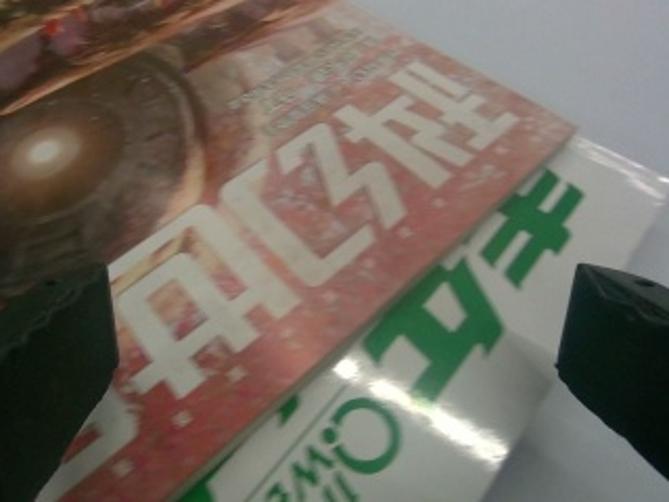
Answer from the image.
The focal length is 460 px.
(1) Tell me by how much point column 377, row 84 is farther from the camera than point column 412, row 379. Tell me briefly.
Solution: Just about 43 millimeters.
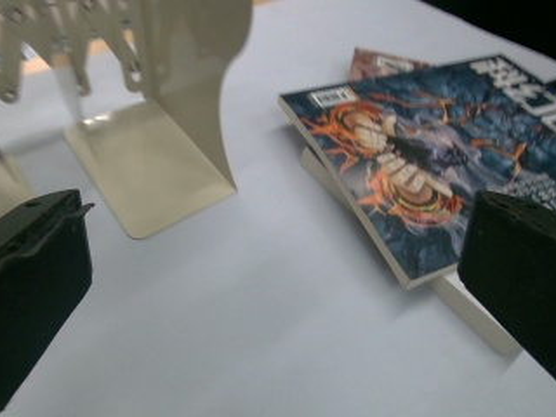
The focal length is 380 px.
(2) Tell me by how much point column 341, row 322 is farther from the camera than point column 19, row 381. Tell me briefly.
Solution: Just about 172 millimeters.
